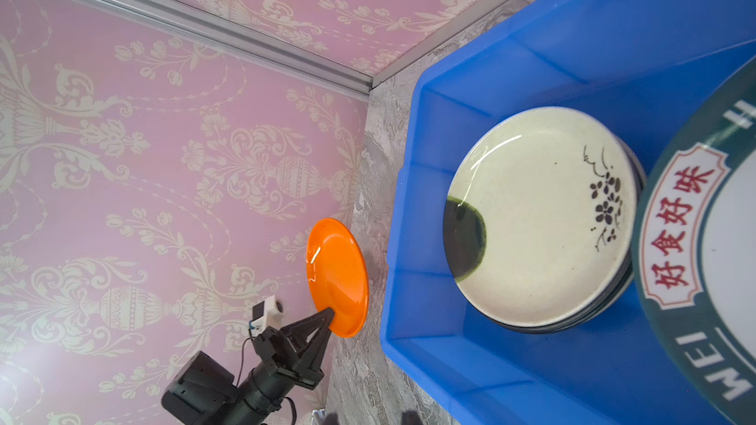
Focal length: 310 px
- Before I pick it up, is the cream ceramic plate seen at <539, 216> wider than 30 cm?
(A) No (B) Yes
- (A) No
